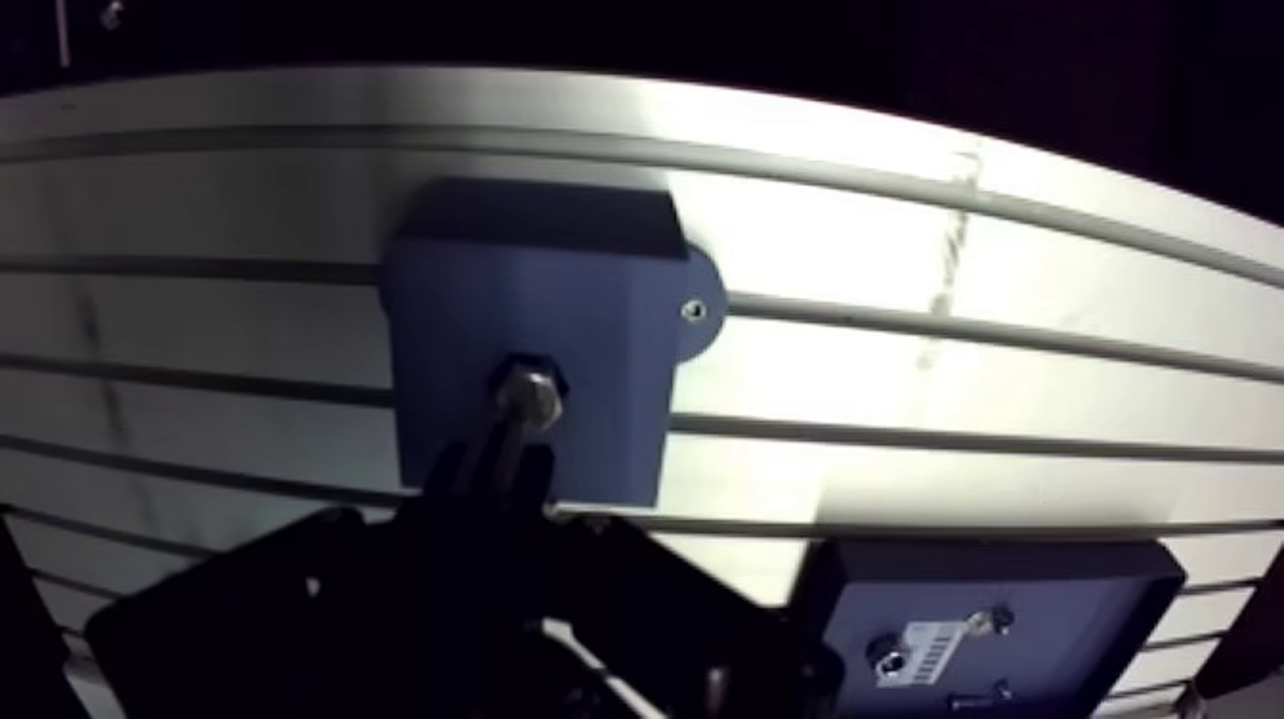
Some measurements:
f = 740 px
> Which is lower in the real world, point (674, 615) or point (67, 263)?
Point (67, 263).
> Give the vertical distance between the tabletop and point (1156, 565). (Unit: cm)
2.3 centimetres.
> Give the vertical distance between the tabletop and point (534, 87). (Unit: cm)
0.0 centimetres.
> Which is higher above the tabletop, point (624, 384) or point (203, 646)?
Point (203, 646).
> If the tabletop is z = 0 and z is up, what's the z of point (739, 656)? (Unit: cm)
16.7 centimetres.
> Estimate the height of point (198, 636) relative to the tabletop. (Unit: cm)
16.6 centimetres.
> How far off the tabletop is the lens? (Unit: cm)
23.5 centimetres.
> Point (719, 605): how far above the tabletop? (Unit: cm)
15.7 centimetres.
